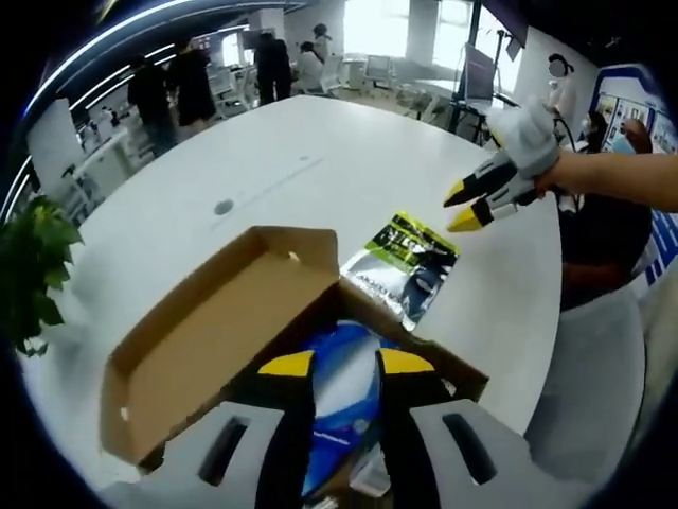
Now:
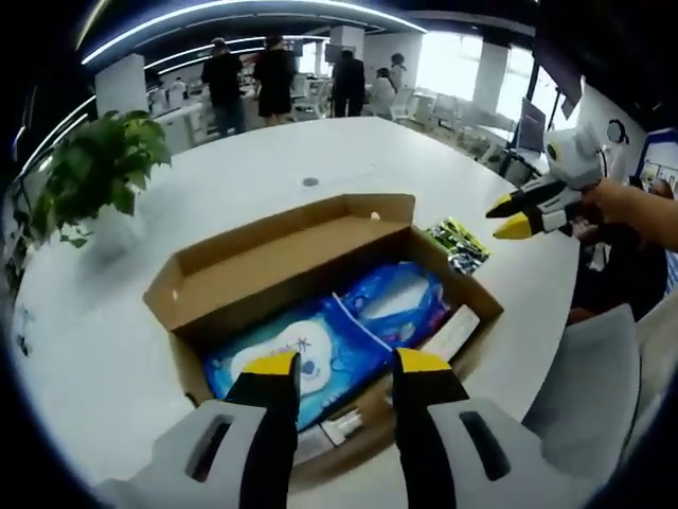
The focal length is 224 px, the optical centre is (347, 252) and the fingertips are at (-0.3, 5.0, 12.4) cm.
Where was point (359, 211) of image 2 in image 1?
[276, 247]
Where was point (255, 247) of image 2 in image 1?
[179, 324]
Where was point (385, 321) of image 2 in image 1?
[334, 418]
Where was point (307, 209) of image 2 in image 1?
[215, 262]
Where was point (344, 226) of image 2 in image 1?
[264, 269]
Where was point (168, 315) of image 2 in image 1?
[128, 448]
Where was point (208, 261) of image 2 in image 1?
[139, 355]
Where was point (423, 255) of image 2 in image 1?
[364, 312]
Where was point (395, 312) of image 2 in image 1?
[343, 406]
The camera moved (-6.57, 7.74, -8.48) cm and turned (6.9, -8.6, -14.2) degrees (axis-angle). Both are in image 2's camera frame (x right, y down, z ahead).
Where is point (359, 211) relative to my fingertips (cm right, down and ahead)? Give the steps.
Match in image 1: (276, 247)
Lens distortion: small
With the camera's turn undone = (276, 247) rotated by (-6.9, 8.6, 14.2) degrees = (311, 261)
Shift in y = 261 − 211 = 50 px
Pixels from centre = 261 − 252 = 9 px
Depth = (focal length × move down − pixels from centre × move ahead) / shift = (224 × 7.74 − 9 × (-8.48)) / 50 = (1733.76 − (-76.32)) / 50 = 1810.08 / 50 = 36.2 cm
Right of the camera = (x − centre x) × depth / focal length = (359 − 347) × 36.2 / 224 = 1.9 cm
Down from the camera = (y − centre y) × depth / focal length = (211 − 252) × 36.2 / 224 = -6.6 cm
Offset = (right, down, depth) − fingertips = (1.9, -6.6, 36.2) − (-0.3, 5.0, 12.4) = (2.2, -11.6, 23.8) cm
Between the fingers? no
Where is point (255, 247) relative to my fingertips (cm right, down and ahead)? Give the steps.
Match in image 1: (179, 324)
Lens distortion: too large to triangulate
Depth ≈ 32.1 cm
Right of the camera ≈ -14.0 cm
Down from the camera ≈ -0.8 cm
Offset = (right, down, depth) − fingertips = (-14.0, -0.8, 32.1) − (-0.3, 5.0, 12.4) = (-13.7, -5.8, 19.7) cm
Between the fingers? no
